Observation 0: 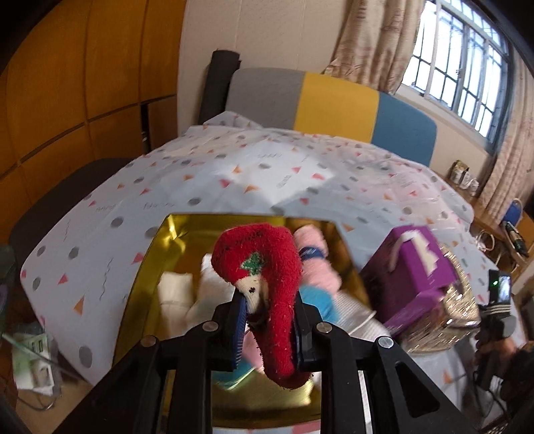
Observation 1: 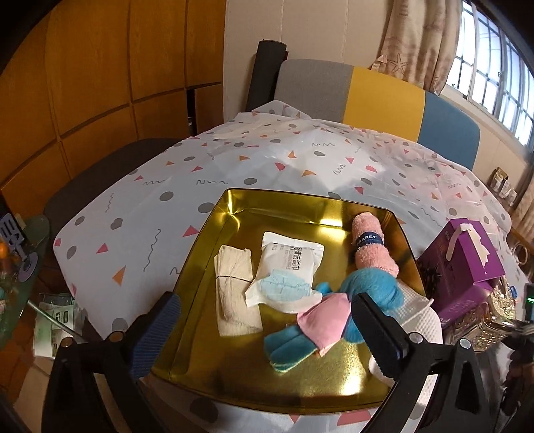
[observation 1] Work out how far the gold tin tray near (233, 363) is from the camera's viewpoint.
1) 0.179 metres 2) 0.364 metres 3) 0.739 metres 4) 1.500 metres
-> 1
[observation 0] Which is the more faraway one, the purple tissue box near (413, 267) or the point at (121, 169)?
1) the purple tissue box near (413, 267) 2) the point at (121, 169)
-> 2
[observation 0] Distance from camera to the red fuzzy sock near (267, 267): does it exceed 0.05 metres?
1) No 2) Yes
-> 2
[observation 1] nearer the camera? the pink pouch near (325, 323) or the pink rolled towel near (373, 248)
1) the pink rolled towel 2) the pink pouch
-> 2
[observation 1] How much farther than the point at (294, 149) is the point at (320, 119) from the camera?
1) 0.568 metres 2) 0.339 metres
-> 2
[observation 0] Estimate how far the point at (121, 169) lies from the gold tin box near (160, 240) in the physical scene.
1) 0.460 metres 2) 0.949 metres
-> 1
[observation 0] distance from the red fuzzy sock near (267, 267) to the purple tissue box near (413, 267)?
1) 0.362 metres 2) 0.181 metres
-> 2
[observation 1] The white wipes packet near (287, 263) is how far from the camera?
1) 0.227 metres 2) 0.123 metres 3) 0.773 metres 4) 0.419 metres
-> 1
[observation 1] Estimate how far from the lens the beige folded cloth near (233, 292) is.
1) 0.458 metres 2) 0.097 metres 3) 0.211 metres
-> 3
